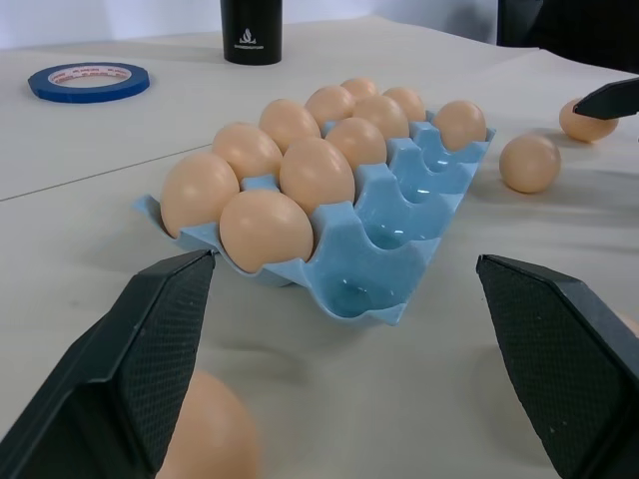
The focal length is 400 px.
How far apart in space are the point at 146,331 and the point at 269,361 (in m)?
0.100

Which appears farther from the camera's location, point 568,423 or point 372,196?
point 372,196

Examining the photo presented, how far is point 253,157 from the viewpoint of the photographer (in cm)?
21.3

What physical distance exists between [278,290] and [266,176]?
0.211ft

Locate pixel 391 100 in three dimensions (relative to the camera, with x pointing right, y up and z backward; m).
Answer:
(0.052, 0.099, -0.275)

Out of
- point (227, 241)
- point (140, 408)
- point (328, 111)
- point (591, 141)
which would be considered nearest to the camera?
point (140, 408)

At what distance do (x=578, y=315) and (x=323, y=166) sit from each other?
14.9cm

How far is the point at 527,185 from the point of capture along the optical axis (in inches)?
10.95

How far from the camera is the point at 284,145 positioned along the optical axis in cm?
24.2

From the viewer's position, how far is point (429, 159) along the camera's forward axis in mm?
270

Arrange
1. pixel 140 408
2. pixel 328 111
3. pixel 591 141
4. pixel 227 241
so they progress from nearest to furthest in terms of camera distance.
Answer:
pixel 140 408, pixel 227 241, pixel 328 111, pixel 591 141

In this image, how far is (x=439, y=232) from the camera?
0.648 ft

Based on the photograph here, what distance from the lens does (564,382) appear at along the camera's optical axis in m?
0.069

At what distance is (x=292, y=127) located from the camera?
0.803 ft

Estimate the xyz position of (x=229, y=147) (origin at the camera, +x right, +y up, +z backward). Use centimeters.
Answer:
(-4.8, 5.1, -21.2)

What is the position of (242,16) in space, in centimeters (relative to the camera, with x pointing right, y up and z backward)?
(-9.3, 27.5, -47.6)

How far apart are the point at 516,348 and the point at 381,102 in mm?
224

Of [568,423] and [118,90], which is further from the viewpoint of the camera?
[118,90]

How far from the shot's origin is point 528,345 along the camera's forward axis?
80 millimetres

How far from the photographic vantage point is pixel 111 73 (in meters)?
0.447

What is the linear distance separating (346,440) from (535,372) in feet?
0.246

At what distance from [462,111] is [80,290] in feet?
0.883

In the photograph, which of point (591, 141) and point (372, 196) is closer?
point (372, 196)
